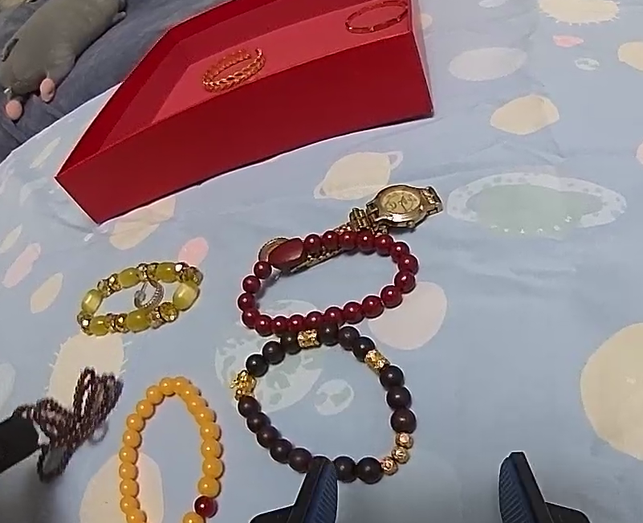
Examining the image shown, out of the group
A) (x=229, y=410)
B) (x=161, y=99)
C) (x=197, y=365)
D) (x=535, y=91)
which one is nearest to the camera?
(x=229, y=410)

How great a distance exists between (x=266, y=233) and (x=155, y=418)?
0.325 ft

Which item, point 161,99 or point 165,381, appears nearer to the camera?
point 165,381

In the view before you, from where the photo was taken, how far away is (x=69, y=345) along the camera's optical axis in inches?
10.08

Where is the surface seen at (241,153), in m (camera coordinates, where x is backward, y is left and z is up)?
(-0.283, 0.047, 0.063)

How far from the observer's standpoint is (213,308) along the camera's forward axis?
0.220 metres

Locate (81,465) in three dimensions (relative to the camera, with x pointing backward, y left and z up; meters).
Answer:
(-0.196, 0.114, -0.085)

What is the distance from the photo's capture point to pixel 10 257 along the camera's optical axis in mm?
389

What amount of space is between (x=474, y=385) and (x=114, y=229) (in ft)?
0.849

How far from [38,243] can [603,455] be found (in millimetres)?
413

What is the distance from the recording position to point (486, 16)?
324 mm

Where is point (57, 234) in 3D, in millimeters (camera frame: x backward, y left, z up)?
(-361, 213, 29)

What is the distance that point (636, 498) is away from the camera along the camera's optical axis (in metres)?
0.104

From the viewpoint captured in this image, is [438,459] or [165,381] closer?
[438,459]

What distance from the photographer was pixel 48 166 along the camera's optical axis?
0.503m

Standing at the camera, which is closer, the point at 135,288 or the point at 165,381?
the point at 165,381

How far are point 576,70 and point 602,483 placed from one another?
0.226 metres

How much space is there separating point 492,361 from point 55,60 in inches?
50.93

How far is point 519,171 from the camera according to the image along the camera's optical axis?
201 mm

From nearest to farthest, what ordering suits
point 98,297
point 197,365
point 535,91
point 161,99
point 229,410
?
point 229,410 → point 197,365 → point 535,91 → point 98,297 → point 161,99

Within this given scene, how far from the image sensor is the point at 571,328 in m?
0.146

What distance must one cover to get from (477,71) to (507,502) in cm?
24.6

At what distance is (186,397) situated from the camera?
0.626 ft
